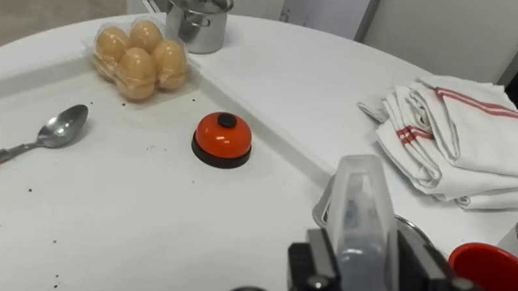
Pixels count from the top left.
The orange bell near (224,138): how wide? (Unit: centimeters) 6.5 cm.
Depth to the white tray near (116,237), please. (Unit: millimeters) 452 mm.
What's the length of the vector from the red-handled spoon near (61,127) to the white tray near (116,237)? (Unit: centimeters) 14.4 cm.
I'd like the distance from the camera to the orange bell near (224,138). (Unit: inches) 20.6 in.
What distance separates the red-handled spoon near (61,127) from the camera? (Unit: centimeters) 50.2 cm.
